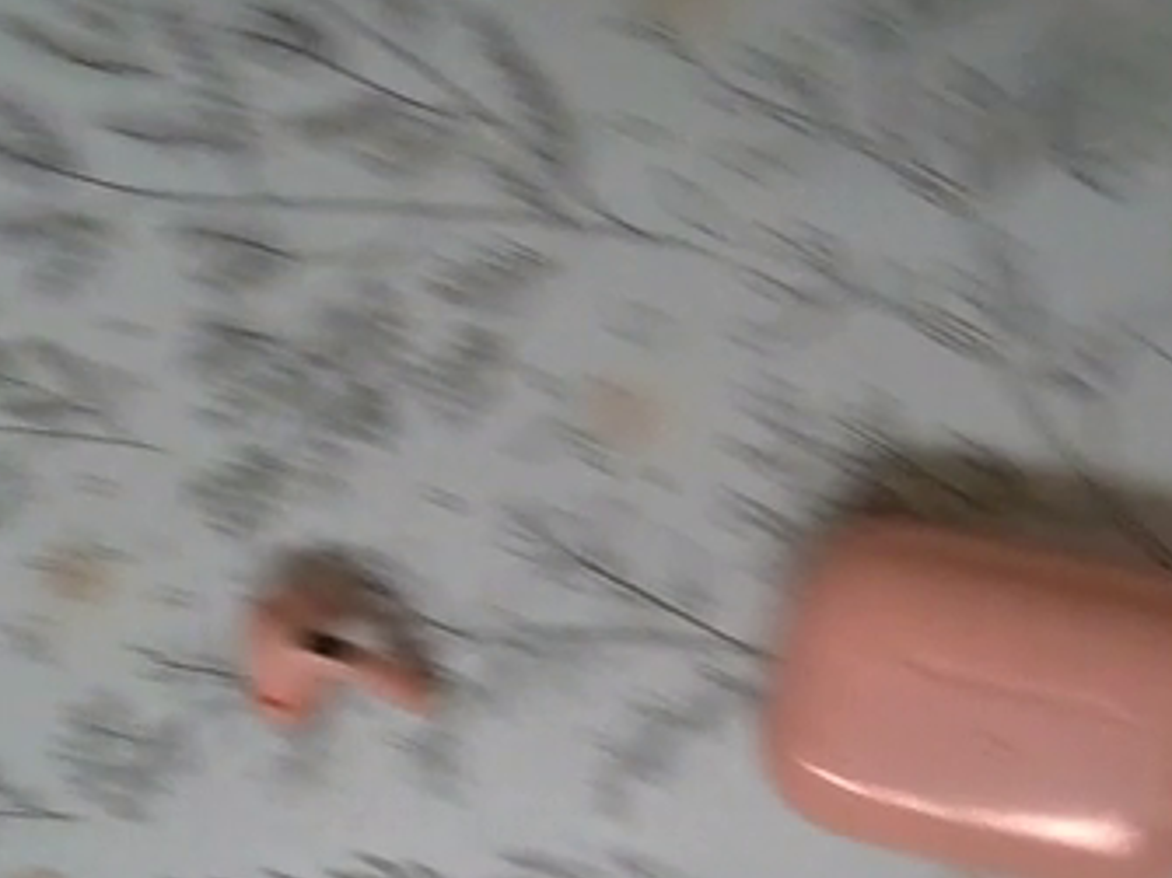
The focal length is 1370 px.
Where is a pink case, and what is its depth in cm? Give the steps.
Pixel: (998, 708)
Endpoints: (978, 870), (1057, 554)
Size in pixels = sqrt((1057 - 978)^2 + (870 - 554)^2) = 326 px
Real size ≈ 4.3 cm
Distance from the camera = focal length * real size / size in pixels = 1370 * 4.3 / 326 = 18.1 cm
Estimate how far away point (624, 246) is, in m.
0.189
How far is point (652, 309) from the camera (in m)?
0.191
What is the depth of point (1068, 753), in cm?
17.1
